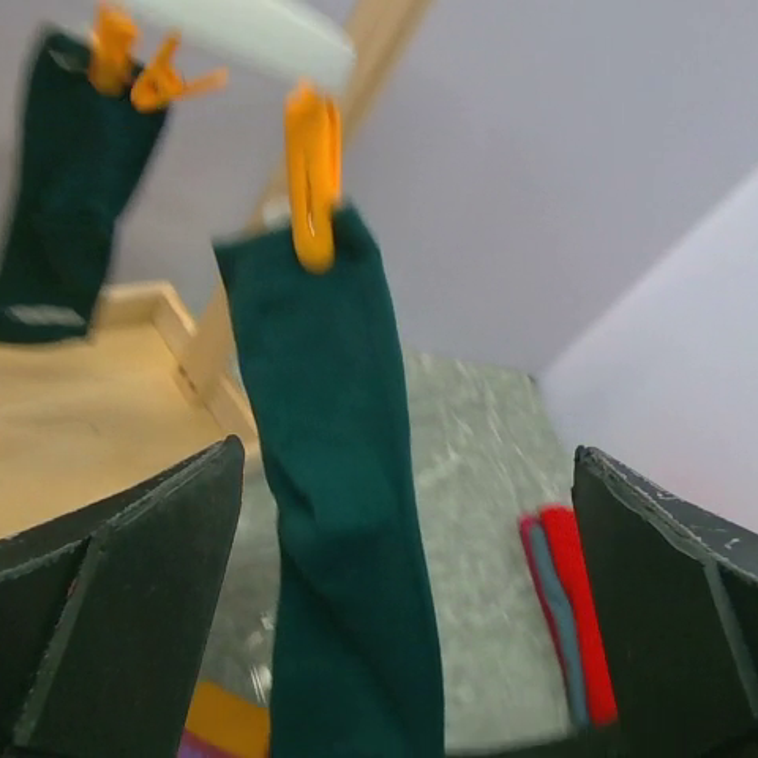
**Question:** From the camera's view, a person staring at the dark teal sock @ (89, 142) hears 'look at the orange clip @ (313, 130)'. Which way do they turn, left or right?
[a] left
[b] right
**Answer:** b

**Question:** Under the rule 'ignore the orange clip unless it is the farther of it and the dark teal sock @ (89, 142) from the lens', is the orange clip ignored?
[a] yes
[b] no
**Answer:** a

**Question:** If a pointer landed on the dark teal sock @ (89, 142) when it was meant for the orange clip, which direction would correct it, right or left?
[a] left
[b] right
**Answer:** b

